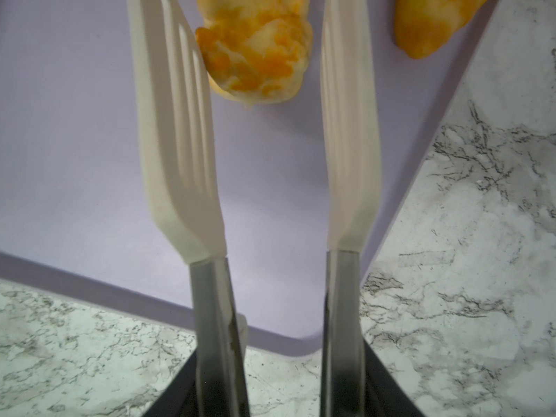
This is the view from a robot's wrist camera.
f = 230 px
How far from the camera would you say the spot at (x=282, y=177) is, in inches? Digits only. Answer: 7
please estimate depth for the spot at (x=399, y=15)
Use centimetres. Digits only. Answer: 14
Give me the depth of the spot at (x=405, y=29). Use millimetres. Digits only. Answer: 142
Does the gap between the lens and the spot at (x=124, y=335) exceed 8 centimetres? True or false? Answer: True.
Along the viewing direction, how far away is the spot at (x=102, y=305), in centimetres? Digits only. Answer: 16
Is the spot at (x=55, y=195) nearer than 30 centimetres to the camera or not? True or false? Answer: True.
